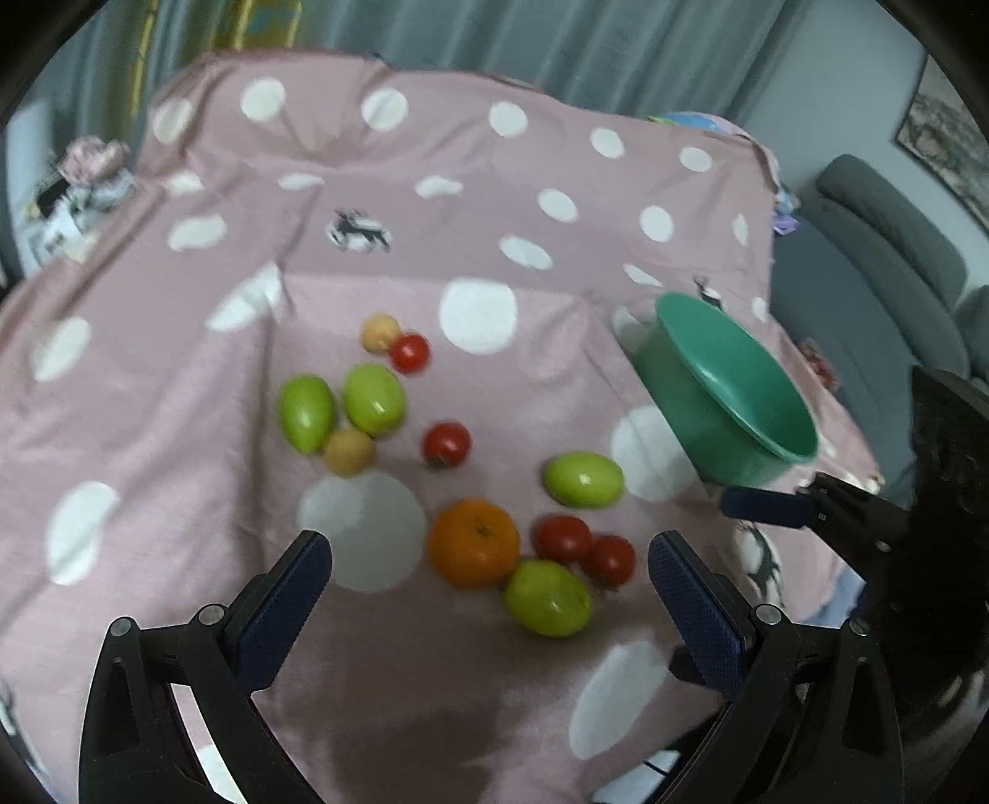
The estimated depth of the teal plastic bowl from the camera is 8.5 inches.
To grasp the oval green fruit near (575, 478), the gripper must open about 1.3 inches.
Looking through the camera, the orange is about 6.5 inches away.
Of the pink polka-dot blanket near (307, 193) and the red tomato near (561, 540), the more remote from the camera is the pink polka-dot blanket.
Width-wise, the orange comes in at 1.7 inches.
